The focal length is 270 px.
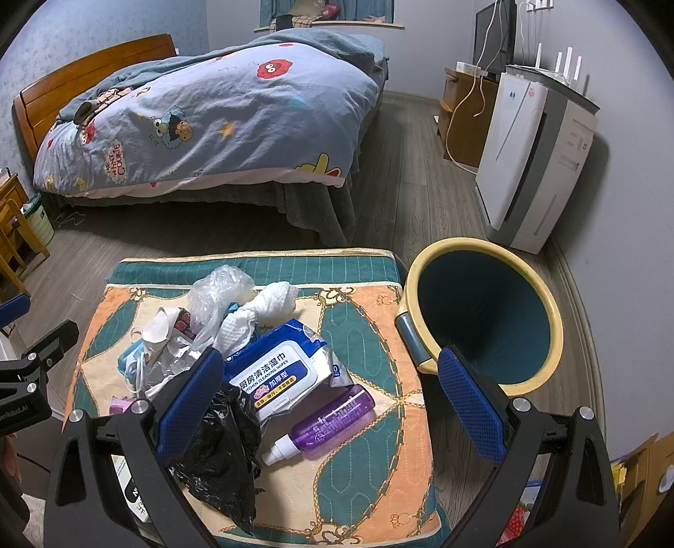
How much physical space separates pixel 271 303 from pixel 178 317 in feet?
0.371

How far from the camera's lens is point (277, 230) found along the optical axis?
2.636 feet

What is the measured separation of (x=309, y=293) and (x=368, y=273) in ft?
0.290

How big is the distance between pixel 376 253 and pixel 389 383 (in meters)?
0.200

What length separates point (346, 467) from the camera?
0.701 feet

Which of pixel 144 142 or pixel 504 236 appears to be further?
pixel 504 236

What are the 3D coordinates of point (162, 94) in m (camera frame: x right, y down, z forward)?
(-0.480, -0.503, 0.486)

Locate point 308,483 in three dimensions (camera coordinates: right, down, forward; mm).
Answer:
(-26, 207, 202)

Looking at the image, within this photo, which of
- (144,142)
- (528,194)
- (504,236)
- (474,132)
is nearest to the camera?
(144,142)

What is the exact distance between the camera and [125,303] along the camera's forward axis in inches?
13.19

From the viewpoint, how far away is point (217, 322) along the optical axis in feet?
0.882

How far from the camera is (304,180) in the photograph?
1.525 feet

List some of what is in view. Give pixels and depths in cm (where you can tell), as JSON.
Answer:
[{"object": "yellow-rimmed bin", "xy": [484, 314], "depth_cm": 45.9}, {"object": "clear bag", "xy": [217, 293]}, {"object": "purple spray bottle", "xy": [325, 422], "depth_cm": 22.4}, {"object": "black plastic bag", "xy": [221, 452], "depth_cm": 15.2}]

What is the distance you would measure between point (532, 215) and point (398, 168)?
2.102ft

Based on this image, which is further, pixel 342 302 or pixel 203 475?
pixel 342 302

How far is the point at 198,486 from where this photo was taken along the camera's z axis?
0.433ft

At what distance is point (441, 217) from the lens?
88.3 centimetres

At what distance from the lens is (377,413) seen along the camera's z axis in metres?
0.253
